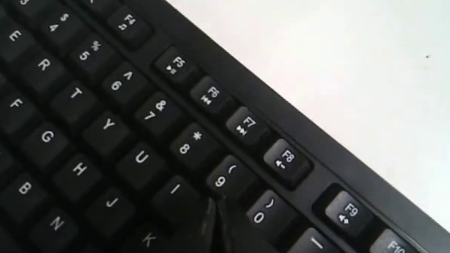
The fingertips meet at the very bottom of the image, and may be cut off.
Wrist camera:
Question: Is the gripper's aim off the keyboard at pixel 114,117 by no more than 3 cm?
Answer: No

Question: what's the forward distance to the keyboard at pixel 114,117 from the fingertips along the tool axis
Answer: 0.039 m

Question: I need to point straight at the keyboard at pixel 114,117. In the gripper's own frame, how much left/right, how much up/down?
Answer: Left by 0.039 m, up by 0.031 m

